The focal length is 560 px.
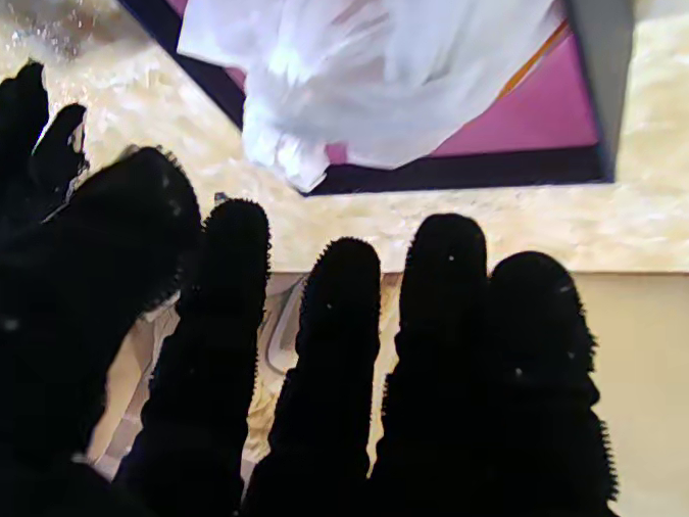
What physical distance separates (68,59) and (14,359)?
1.120ft

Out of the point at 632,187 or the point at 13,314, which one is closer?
the point at 13,314

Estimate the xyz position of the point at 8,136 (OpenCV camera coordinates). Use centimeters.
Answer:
(-16.0, -5.8, 24.7)

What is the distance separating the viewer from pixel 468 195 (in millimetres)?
367

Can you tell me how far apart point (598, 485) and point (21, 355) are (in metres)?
0.098

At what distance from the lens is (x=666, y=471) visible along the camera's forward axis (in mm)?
362

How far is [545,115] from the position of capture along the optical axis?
0.210m

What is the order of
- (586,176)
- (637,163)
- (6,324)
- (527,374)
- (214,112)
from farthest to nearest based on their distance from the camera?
1. (214,112)
2. (637,163)
3. (586,176)
4. (527,374)
5. (6,324)

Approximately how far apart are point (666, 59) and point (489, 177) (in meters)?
0.091

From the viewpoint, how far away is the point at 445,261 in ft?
0.392

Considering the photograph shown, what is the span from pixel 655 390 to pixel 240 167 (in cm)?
31.5

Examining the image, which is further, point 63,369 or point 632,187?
point 632,187

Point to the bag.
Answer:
(376, 27)

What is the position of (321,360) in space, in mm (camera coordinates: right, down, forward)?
(-6, 22, 123)

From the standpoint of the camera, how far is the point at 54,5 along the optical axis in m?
0.294

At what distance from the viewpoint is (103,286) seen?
6.7 centimetres

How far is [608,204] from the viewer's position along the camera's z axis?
34.1 centimetres

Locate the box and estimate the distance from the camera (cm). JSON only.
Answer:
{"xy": [590, 27], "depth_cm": 15.4}

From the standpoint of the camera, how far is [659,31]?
231 millimetres
